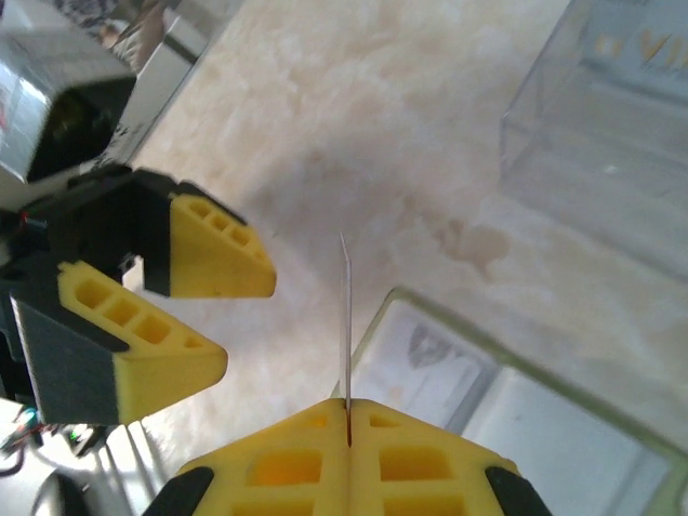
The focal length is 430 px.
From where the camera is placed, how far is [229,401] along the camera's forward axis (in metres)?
0.310

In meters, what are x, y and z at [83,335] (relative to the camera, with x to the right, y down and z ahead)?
(-0.080, 0.024, 0.130)

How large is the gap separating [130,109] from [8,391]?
0.387 meters

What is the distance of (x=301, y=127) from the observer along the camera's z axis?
35.0cm

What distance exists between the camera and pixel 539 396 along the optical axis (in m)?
0.204

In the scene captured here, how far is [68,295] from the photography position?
137mm

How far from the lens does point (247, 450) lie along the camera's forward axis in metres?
0.068

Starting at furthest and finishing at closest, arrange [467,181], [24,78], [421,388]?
[467,181] → [421,388] → [24,78]

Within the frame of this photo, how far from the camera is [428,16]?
1.011 feet

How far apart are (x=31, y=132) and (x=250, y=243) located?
0.329 feet

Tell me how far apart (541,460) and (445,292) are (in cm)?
9.6

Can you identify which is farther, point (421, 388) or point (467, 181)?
point (467, 181)

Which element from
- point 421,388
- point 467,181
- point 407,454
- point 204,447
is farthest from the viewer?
point 204,447

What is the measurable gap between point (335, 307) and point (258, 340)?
7.0 centimetres

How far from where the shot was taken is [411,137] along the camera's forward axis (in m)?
0.287

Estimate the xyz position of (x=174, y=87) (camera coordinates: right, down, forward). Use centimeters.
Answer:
(-18.9, -19.0, 47.3)

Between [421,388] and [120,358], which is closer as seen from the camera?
[120,358]

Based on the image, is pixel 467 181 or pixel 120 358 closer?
pixel 120 358

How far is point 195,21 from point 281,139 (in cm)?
26.0

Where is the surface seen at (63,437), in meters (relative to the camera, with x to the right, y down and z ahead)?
(-0.274, 0.175, 0.409)

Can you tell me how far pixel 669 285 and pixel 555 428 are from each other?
0.083 meters

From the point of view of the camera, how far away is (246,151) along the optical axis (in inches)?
14.94

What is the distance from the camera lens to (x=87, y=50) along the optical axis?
0.141 m
